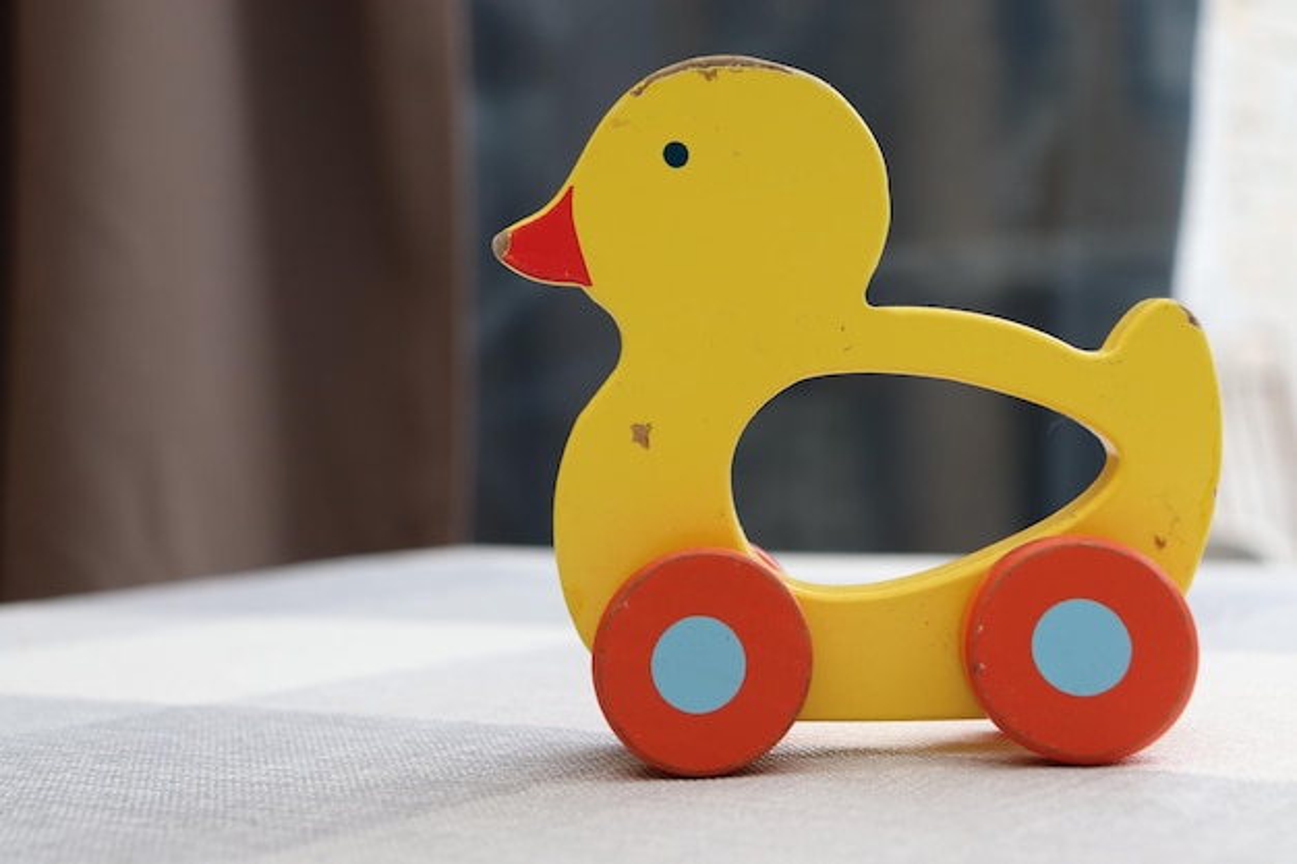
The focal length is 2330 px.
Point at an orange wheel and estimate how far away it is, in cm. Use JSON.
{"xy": [1080, 649], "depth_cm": 37.5}
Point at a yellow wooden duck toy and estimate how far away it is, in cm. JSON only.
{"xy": [773, 311], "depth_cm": 38.5}
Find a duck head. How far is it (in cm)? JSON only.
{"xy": [713, 197], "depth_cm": 38.3}
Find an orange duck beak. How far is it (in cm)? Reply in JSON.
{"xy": [545, 247], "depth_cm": 38.5}
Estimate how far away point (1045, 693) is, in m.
0.375
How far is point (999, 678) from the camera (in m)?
0.377
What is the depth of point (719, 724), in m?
0.376
